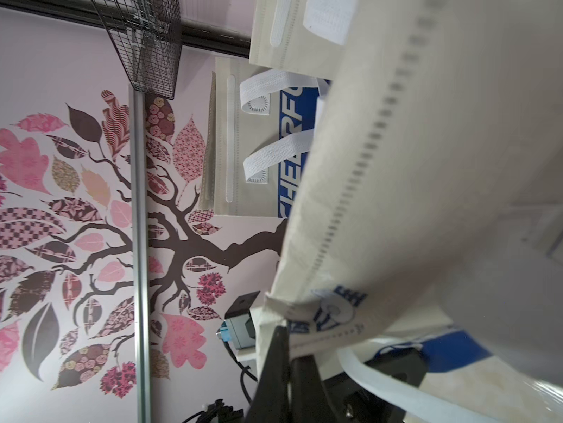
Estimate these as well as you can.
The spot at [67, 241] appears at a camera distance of 552 mm.
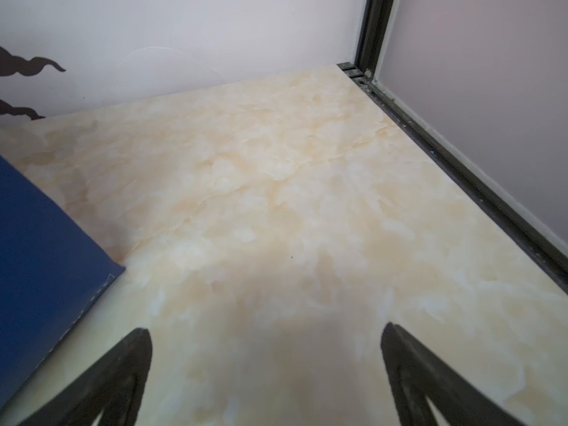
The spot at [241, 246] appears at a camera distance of 203 mm.
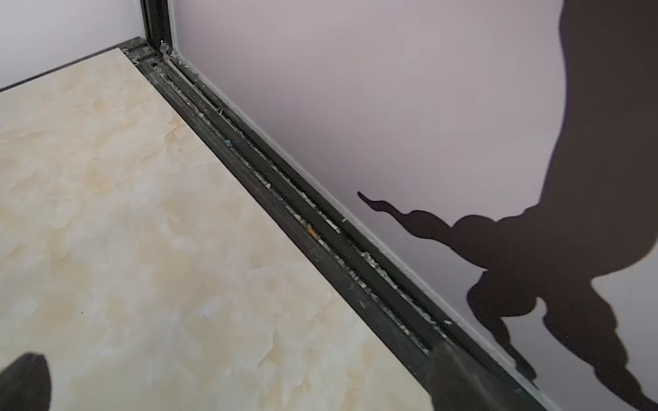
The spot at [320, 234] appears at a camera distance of 401 mm.
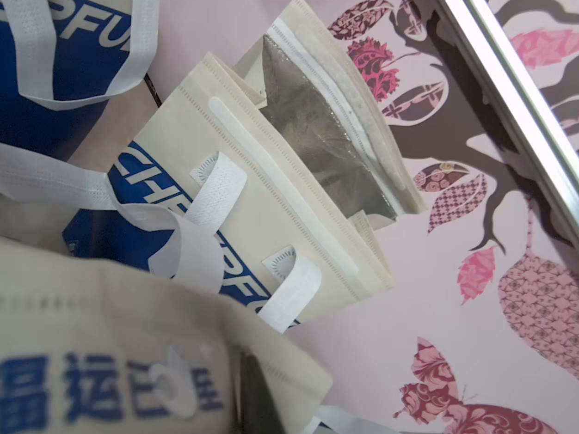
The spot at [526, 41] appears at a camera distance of 381 mm.
